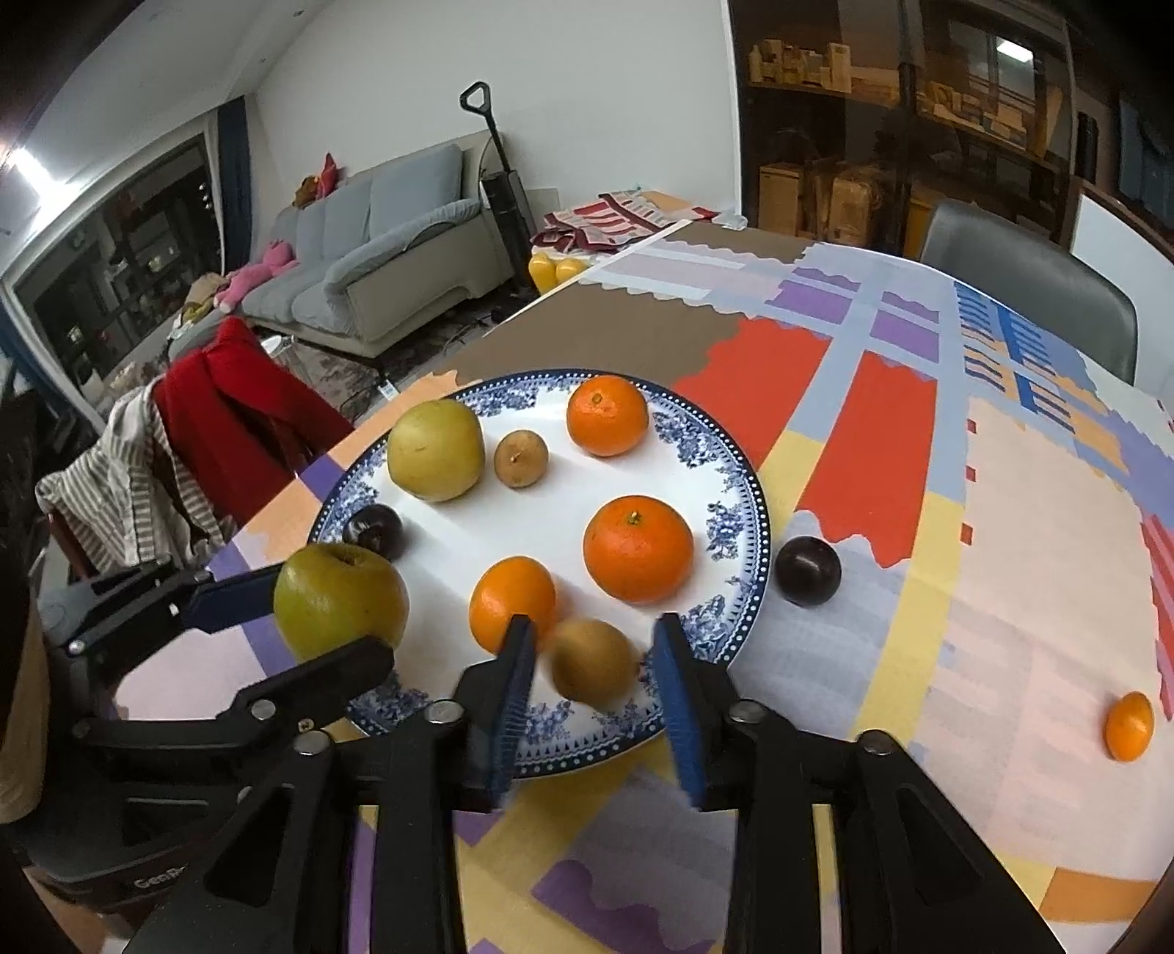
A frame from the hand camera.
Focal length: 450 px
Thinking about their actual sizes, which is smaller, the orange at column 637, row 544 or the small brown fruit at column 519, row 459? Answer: small brown fruit
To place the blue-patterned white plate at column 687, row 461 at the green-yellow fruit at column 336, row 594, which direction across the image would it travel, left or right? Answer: left
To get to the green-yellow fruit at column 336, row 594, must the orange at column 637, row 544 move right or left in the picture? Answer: left
